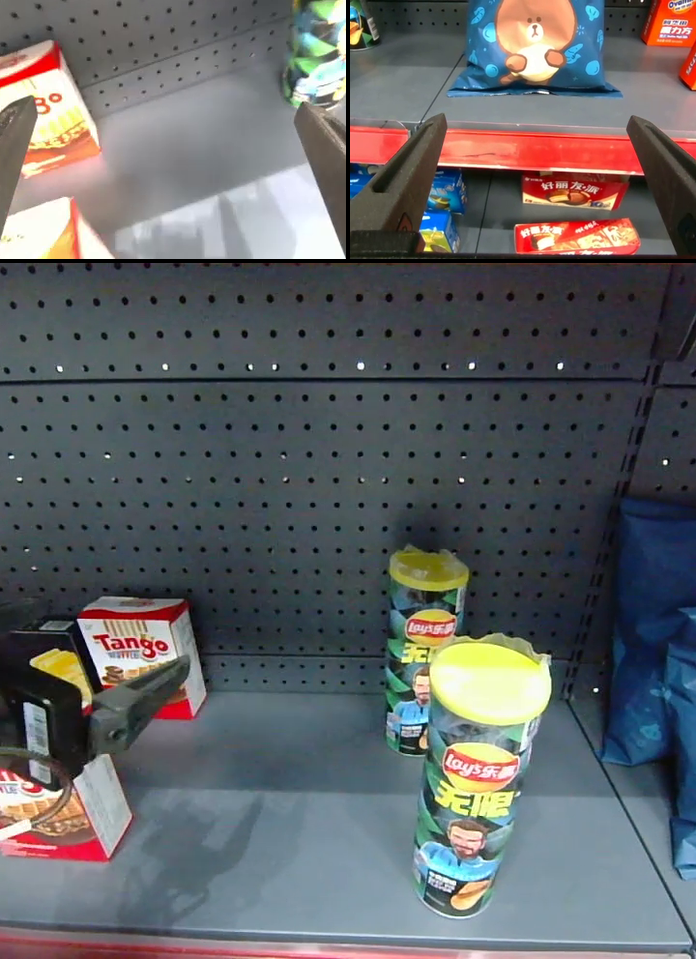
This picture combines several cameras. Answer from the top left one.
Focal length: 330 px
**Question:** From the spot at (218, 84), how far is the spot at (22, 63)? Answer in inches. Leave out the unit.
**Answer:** 9.7

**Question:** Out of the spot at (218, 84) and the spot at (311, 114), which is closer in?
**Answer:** spot at (311, 114)

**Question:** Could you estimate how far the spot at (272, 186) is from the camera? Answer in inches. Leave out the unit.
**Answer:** 13.5

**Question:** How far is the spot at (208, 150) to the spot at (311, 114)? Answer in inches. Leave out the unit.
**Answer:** 10.5

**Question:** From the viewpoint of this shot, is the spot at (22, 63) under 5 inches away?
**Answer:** no

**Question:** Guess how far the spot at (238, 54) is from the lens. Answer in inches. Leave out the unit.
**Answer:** 17.0

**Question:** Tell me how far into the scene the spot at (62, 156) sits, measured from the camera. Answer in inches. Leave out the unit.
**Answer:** 14.8

